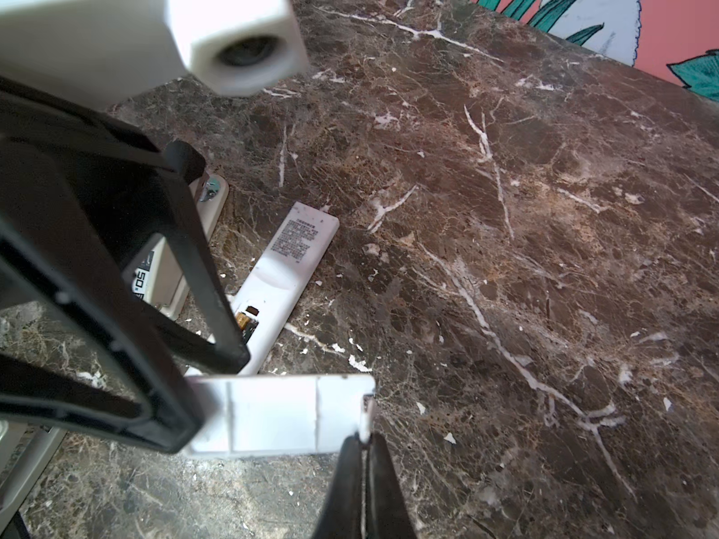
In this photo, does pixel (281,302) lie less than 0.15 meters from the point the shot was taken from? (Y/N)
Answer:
N
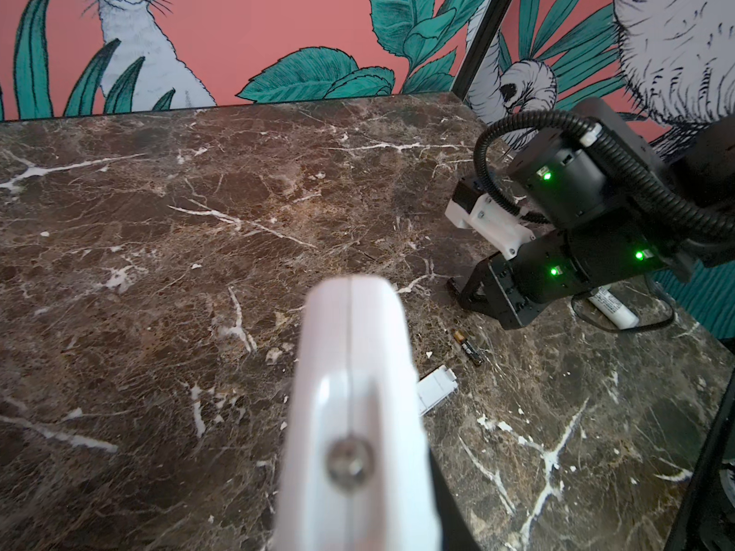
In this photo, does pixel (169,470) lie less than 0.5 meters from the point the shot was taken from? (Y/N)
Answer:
Y
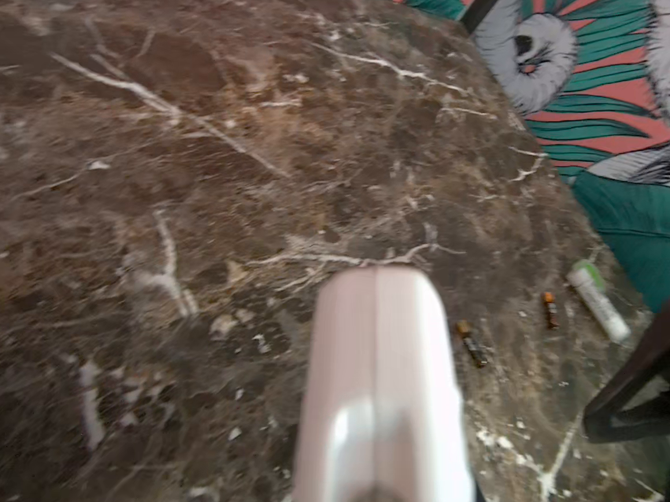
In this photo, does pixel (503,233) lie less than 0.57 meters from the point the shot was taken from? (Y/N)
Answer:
Y
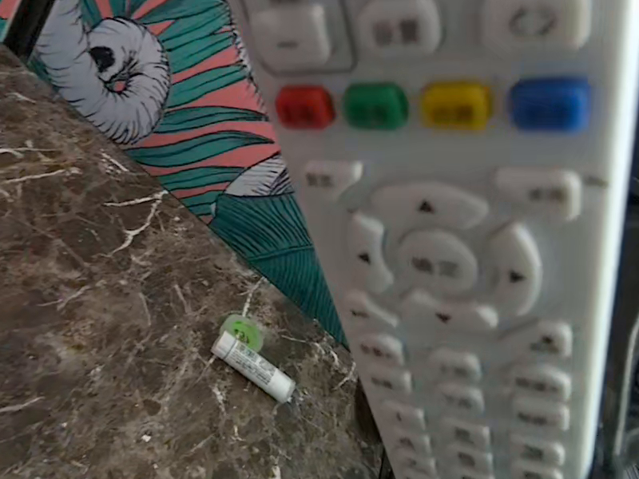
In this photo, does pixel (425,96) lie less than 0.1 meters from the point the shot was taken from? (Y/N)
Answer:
Y
